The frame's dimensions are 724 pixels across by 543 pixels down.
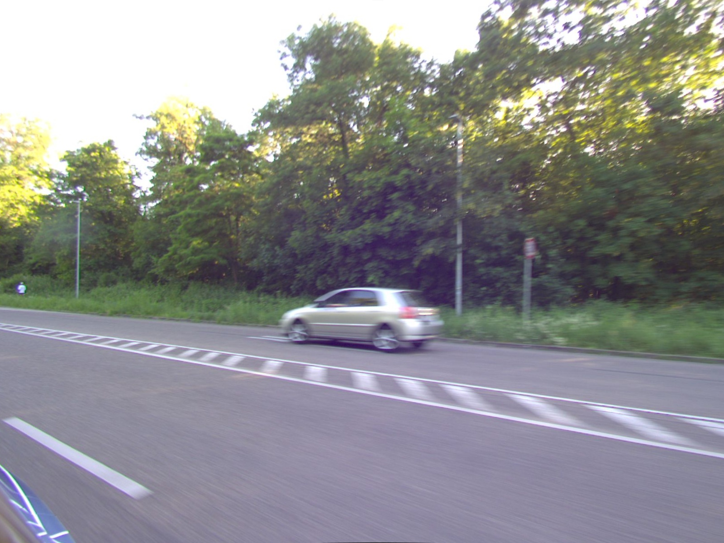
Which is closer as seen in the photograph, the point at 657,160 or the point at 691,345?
the point at 691,345

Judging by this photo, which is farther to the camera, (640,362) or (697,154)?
(697,154)

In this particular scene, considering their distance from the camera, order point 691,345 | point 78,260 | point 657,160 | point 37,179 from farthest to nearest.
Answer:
point 37,179, point 78,260, point 657,160, point 691,345

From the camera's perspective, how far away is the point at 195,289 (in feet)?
99.4

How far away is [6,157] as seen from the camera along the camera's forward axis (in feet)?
178

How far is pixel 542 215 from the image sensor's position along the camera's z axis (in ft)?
59.0

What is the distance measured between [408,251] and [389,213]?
9.00 ft

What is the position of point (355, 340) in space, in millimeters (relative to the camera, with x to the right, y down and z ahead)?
(-140, 1532, 10426)

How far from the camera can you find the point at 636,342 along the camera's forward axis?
10976mm

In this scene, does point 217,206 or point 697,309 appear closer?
point 697,309

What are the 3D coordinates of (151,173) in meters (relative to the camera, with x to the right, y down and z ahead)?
(-23.26, -10.61, 51.03)

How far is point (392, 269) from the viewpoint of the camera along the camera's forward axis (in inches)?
858

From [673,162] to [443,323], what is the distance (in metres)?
13.2

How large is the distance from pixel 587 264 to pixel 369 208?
9921mm

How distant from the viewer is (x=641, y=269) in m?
16.5

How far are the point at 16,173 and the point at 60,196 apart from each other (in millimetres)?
8781

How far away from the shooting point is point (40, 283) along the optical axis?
47733 mm

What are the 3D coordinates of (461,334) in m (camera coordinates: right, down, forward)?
(2.11, 1.28, 9.42)

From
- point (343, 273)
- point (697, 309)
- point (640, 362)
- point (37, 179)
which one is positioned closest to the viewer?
point (640, 362)

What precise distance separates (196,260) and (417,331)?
2201 cm

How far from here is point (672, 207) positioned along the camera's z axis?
16167 mm

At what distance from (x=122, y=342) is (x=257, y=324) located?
293 inches

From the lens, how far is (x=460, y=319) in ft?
31.3
